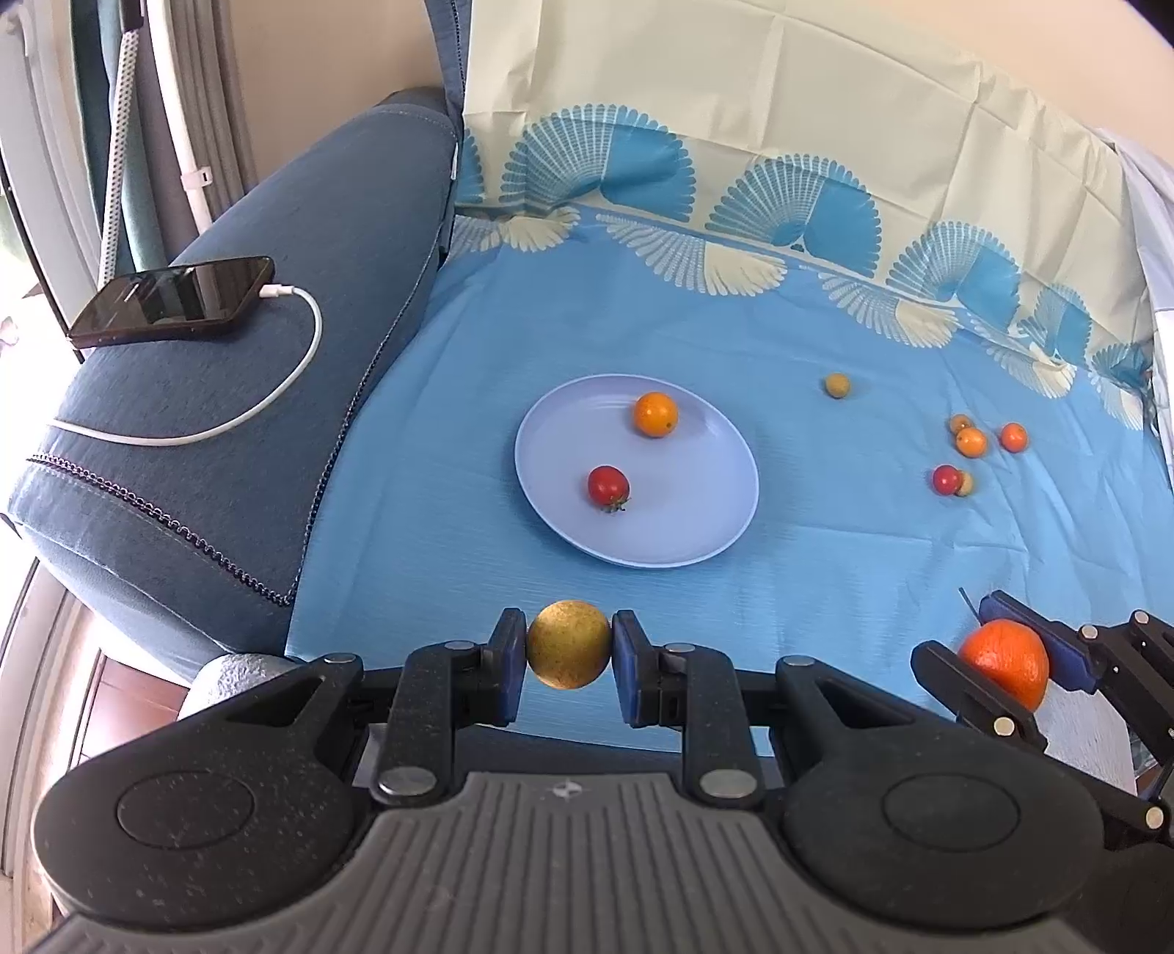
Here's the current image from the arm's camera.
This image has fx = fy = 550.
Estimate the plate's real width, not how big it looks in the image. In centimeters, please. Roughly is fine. That'd be about 20 cm.
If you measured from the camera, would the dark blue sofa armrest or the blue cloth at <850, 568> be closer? The dark blue sofa armrest.
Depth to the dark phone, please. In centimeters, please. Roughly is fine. Approximately 28 cm.
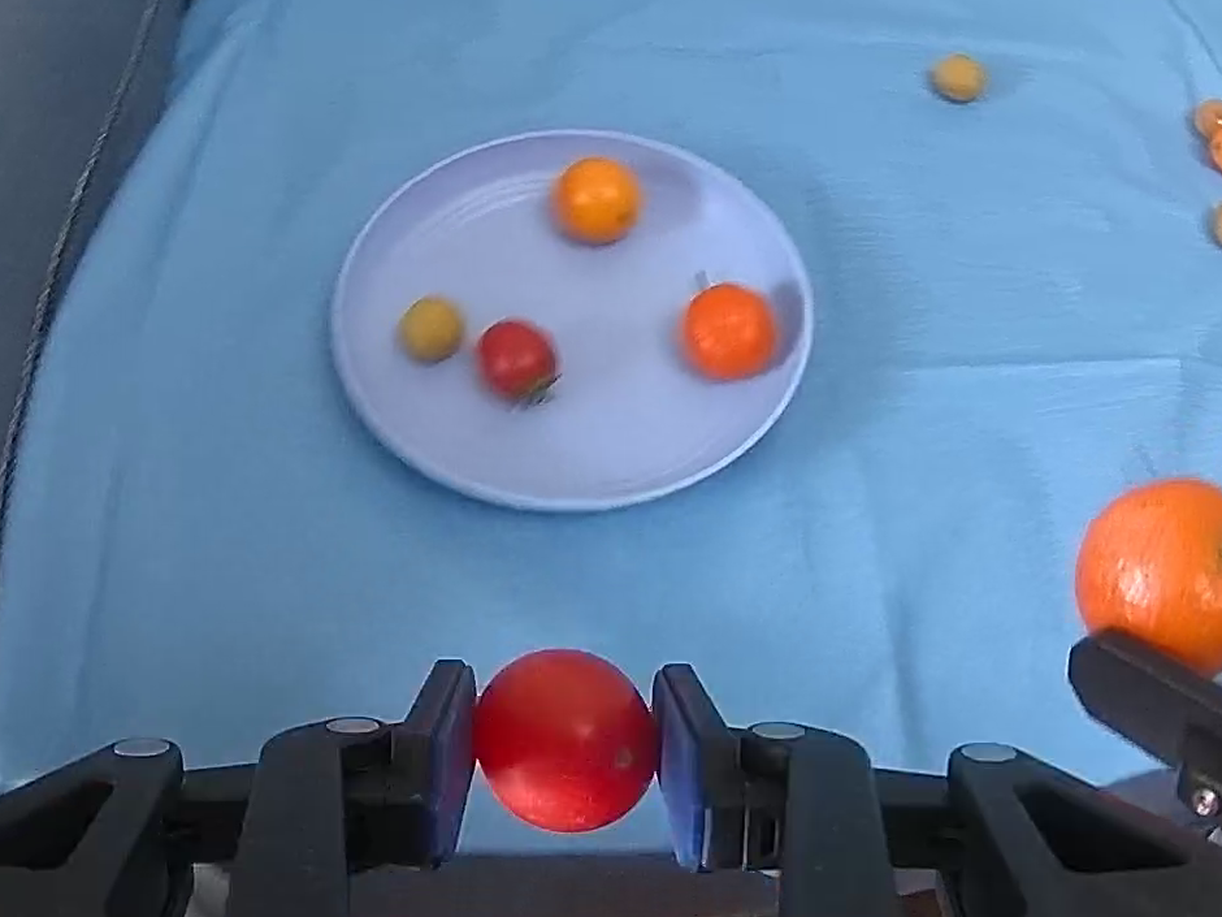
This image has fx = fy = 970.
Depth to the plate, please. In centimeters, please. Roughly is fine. Approximately 38 cm.
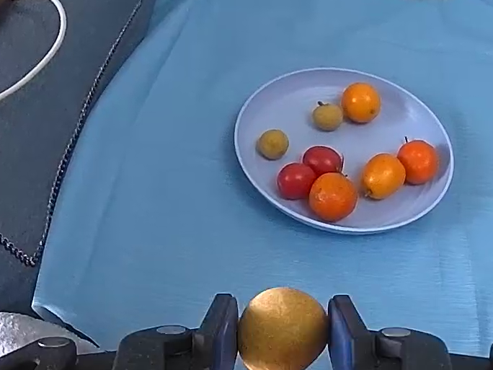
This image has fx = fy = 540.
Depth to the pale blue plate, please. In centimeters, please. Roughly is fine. Approximately 51 cm.
